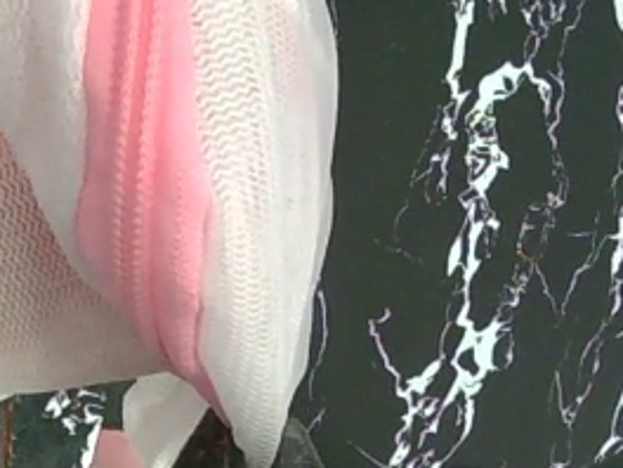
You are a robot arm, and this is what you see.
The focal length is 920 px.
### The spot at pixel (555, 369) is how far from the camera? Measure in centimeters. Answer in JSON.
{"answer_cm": 44.5}

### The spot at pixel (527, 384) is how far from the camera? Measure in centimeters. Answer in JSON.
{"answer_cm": 43.4}

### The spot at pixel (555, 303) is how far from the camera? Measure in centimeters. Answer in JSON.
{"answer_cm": 42.8}

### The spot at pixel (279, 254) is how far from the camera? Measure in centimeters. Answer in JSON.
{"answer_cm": 12.5}

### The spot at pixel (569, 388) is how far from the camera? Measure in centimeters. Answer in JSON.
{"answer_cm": 45.8}

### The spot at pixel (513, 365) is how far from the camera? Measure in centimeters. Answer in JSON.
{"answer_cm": 42.2}

